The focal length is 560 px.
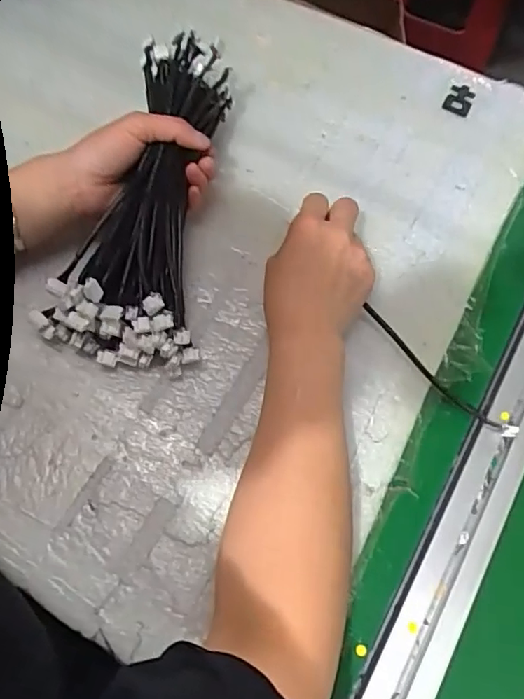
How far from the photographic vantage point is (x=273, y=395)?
0.368 metres

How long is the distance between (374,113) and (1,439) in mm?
425

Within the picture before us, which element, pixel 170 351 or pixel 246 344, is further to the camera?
pixel 246 344

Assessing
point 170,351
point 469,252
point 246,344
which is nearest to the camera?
point 170,351

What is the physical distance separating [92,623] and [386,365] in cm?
26.6

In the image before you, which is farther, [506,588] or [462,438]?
[506,588]

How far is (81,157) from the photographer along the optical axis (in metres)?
0.407

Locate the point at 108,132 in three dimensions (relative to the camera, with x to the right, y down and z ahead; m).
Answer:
(-0.112, -0.159, 0.406)

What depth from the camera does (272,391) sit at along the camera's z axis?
37.1 centimetres

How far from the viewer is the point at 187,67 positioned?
452 millimetres

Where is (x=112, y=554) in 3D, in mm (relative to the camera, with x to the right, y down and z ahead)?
(-97, 133, 360)

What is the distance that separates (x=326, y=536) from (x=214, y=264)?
23.4cm

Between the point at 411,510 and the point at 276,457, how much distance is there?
0.117 metres

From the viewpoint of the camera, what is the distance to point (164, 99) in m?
0.447

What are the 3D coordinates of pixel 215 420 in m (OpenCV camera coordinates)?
(-0.034, 0.051, 0.402)

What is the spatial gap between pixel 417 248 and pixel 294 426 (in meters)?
0.208

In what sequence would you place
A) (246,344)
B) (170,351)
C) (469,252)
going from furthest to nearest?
(469,252), (246,344), (170,351)

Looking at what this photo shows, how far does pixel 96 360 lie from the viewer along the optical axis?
1.323 ft

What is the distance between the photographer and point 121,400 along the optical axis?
40.3 centimetres

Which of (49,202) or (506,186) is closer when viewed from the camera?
(49,202)

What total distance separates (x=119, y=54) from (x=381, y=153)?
10.38 inches

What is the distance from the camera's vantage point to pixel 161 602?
1.153 ft

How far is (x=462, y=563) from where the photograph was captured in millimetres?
391
